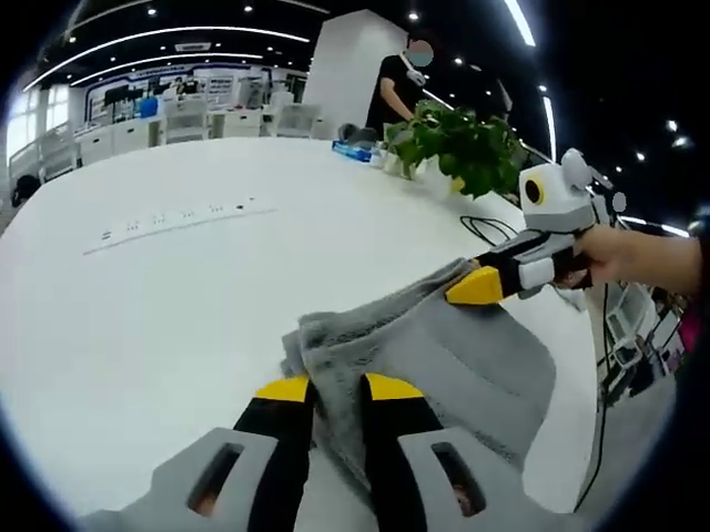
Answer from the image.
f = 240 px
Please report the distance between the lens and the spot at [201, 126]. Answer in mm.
1675 mm or so.
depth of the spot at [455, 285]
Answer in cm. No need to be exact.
About 19 cm.
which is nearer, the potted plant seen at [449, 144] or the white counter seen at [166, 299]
The white counter is nearer.
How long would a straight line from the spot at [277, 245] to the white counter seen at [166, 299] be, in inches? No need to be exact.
Best guess: 5 in.
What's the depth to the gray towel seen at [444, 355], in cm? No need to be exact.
I'd say 14 cm.
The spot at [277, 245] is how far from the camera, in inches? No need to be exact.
Close to 10 in.
